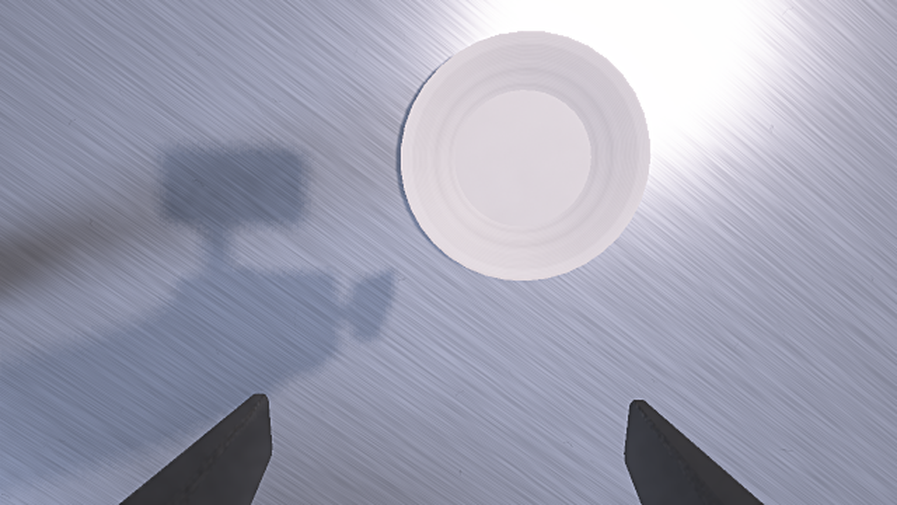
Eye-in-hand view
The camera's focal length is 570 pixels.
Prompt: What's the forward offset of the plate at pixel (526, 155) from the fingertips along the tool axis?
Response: About 12.1 inches

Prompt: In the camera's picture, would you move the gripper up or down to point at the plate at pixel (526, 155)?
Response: Up

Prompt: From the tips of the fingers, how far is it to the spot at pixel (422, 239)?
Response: About 12.6 inches

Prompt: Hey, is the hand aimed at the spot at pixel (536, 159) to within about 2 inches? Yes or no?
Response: No

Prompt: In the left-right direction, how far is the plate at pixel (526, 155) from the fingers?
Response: 2.2 inches right

